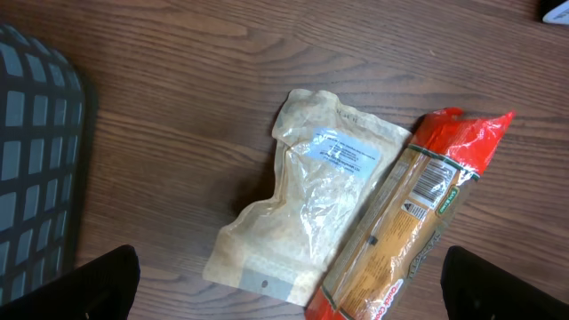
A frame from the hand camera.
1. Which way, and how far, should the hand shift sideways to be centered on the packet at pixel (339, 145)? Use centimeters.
right 5.3 cm
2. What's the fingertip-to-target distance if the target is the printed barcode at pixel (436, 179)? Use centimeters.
22.6 cm
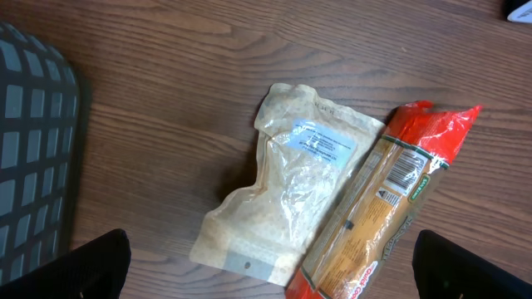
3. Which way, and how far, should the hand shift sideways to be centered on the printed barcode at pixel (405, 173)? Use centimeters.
right 13.9 cm
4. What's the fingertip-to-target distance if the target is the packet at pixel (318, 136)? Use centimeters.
20.4 cm
